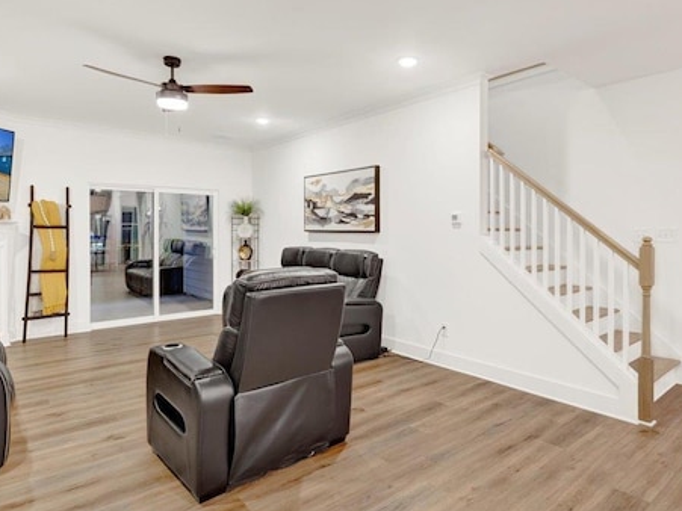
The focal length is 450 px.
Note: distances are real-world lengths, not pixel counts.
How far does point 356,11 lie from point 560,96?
2771mm

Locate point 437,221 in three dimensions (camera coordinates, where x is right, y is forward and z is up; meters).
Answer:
(1.01, 4.51, 0.36)

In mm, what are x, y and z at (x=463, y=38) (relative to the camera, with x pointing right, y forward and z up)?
(928, 3216, 1636)

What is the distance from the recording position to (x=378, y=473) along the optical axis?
258 cm

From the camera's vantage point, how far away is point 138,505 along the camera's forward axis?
2.41 metres

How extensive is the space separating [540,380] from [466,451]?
1.22 meters

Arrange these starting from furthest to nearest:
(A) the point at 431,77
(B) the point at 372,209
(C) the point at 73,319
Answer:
(C) the point at 73,319, (B) the point at 372,209, (A) the point at 431,77

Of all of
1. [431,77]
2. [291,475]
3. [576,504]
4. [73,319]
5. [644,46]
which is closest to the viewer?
[576,504]

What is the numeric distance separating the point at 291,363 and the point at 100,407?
79.3 inches

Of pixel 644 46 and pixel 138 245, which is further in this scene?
pixel 138 245

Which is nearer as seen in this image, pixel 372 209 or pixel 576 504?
pixel 576 504

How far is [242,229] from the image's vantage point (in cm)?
751

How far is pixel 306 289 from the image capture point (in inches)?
95.8

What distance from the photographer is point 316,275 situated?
2508 millimetres

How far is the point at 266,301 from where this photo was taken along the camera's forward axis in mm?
2304

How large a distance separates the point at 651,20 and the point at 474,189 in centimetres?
187

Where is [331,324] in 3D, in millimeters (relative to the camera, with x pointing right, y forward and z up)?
(-38, 2613, -389)

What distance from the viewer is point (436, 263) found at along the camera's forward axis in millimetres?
4556

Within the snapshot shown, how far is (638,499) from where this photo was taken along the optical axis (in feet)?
7.17

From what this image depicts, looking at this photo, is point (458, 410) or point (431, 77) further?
point (431, 77)

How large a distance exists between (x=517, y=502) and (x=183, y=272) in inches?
253

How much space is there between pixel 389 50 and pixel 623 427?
3279 mm

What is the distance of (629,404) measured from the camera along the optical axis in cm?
306
